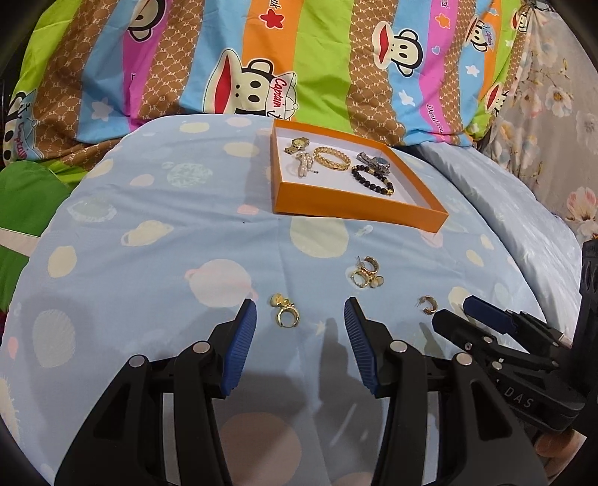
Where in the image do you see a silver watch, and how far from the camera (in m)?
[373,162], 0.335 m

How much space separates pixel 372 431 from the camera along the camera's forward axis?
9.8cm

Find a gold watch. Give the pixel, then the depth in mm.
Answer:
(297, 145), 321 mm

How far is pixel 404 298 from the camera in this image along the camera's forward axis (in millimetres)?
175

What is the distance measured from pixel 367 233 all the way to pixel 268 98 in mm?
402

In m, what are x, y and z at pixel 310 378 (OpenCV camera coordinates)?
(0.007, 0.080, 0.119)

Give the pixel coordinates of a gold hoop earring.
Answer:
(428, 305)

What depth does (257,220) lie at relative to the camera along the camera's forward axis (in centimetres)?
19.8

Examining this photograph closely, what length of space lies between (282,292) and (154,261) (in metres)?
0.10

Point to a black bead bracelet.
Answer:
(373, 180)

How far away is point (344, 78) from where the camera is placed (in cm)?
45.8

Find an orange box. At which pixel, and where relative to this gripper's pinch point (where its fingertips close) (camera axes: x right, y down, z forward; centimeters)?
[336, 208], offset (3.6, -6.7, 8.2)

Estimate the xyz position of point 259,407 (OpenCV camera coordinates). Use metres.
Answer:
(-0.022, 0.089, 0.101)

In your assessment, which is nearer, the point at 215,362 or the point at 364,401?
the point at 215,362

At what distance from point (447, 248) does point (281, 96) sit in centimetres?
46.6

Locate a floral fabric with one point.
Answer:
(553, 112)

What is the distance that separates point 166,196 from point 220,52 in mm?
406

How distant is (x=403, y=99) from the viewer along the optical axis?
0.54 m

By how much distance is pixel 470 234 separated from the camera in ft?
0.95

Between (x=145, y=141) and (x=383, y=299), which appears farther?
(x=145, y=141)

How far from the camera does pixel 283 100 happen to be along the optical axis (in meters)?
0.46

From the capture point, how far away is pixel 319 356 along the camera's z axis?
130 millimetres

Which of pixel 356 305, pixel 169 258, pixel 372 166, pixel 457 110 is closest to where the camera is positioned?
pixel 356 305
